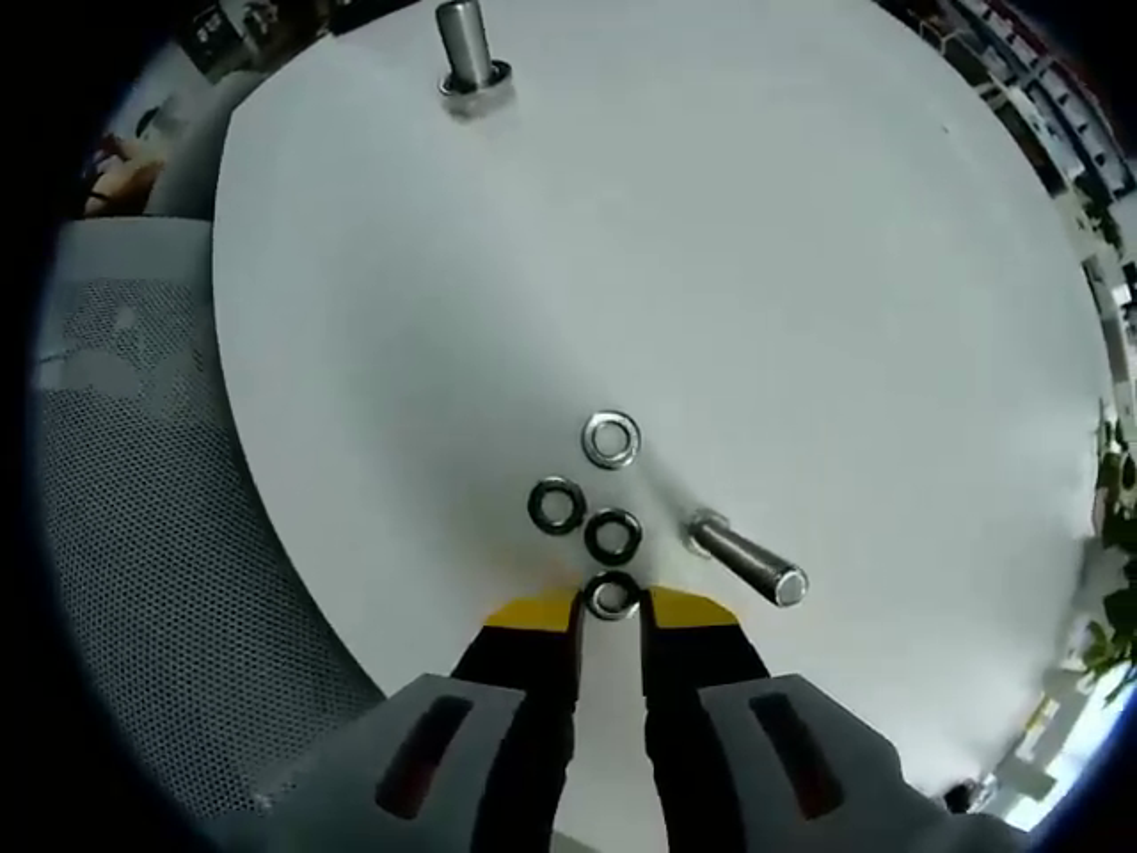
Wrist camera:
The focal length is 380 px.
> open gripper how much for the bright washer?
0.019m
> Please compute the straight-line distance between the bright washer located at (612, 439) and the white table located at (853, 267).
0.138m
